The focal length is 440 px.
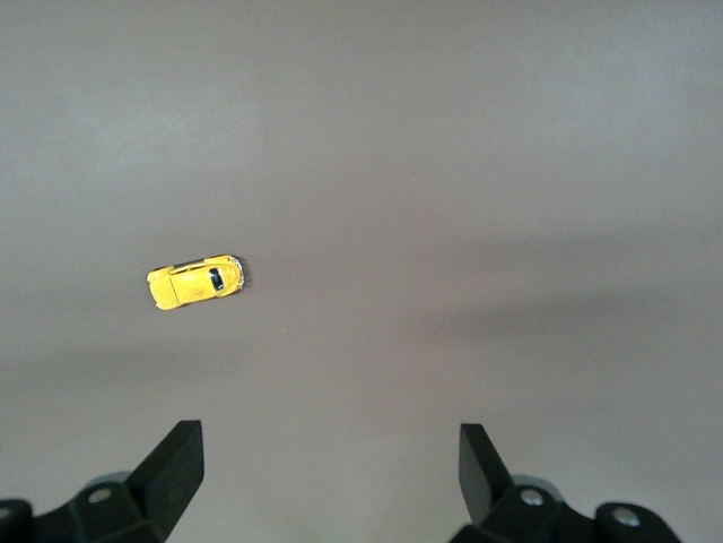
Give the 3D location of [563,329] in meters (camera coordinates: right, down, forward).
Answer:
(0.243, 0.069, 0.533)

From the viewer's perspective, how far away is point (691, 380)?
54.9 centimetres

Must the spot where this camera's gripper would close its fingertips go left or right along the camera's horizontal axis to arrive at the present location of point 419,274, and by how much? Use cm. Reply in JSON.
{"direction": "right", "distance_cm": 7.6}

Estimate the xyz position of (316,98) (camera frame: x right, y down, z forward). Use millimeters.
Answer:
(-51, -188, 471)

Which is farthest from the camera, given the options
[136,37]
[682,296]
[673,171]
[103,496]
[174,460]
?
[682,296]

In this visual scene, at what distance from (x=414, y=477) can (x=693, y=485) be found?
377 millimetres

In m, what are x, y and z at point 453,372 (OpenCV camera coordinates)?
(0.111, 0.124, 0.546)

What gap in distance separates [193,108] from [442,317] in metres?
0.368

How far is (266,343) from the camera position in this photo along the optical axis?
1.760 ft

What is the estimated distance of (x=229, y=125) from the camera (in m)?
0.477

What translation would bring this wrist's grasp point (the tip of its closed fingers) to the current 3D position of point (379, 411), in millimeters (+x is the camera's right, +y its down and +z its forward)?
(30, 116, 394)

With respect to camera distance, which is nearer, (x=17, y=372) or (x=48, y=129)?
(x=48, y=129)

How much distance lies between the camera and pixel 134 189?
1.616ft

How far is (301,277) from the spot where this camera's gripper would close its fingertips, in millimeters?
363

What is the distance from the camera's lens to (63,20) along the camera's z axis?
0.452 meters

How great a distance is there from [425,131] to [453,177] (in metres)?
0.059

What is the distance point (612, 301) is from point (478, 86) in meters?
0.300

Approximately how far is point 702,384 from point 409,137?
1.584ft

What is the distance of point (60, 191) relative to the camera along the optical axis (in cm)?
49.3

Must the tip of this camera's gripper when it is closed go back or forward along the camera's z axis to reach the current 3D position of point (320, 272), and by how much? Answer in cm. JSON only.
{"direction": "forward", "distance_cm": 35.2}

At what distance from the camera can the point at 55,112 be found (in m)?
0.473

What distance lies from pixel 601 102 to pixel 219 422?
591 mm

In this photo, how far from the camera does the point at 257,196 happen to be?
0.495 metres

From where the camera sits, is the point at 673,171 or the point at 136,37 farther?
the point at 673,171

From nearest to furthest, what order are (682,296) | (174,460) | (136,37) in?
(174,460)
(136,37)
(682,296)

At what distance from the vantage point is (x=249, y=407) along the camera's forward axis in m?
0.556

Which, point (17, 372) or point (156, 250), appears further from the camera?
point (17, 372)
